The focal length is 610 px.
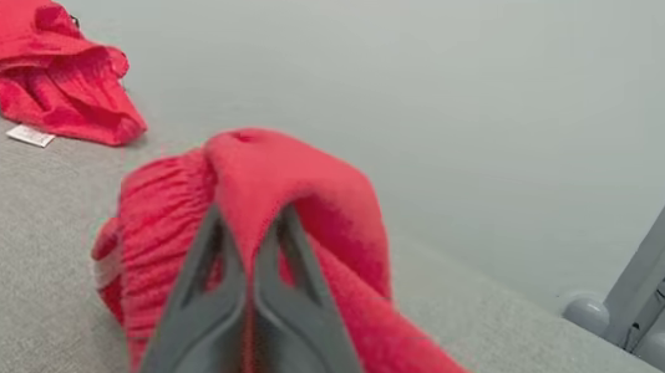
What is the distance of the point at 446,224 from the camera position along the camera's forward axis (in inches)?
27.19

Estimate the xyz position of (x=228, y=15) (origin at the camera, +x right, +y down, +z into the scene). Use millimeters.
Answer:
(-128, -211, 735)

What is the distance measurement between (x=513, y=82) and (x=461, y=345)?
361mm

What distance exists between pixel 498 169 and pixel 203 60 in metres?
0.383

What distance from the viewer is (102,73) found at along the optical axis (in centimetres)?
44.0

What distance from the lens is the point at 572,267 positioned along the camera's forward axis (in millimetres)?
646

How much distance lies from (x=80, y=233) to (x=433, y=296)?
194mm

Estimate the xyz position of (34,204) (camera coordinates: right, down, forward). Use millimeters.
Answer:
(-156, 10, 304)

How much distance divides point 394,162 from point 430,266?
0.317 metres

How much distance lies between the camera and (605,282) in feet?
2.089

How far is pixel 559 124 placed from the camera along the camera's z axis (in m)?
0.607

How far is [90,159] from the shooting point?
0.364 meters

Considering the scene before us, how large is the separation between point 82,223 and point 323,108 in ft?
1.451

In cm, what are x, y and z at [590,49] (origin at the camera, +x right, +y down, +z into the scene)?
(22.5, -12.2, 57.4)

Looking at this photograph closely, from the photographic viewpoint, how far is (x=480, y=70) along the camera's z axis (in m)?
0.623

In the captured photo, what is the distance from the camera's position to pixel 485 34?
0.610 meters

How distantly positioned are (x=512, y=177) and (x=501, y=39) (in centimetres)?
13.7

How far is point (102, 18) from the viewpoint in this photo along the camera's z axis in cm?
83.4
